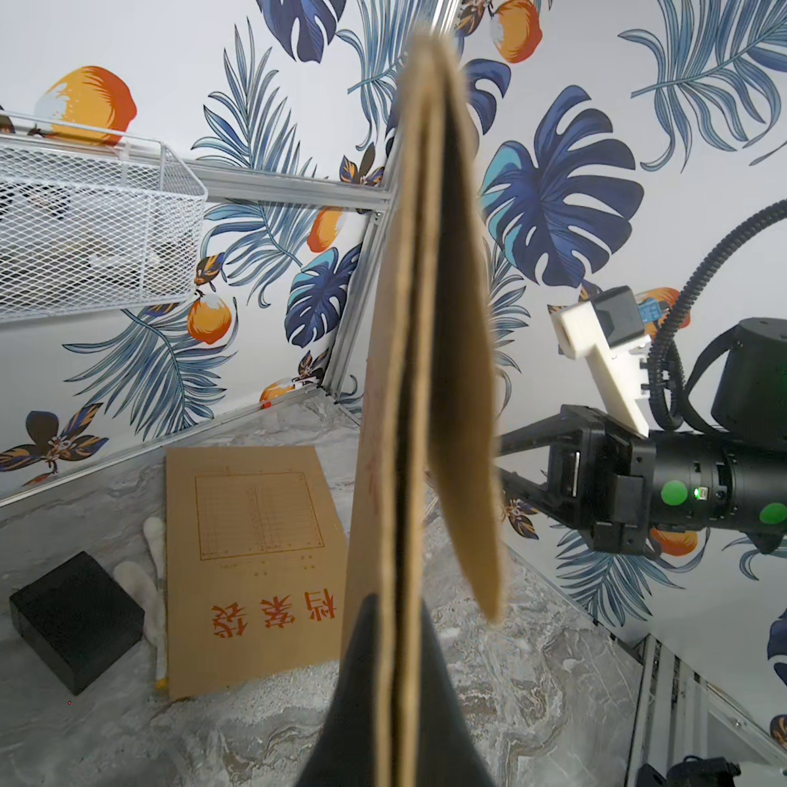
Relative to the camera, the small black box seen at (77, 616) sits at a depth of 0.426 m.
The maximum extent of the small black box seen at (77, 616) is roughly 0.108 m.
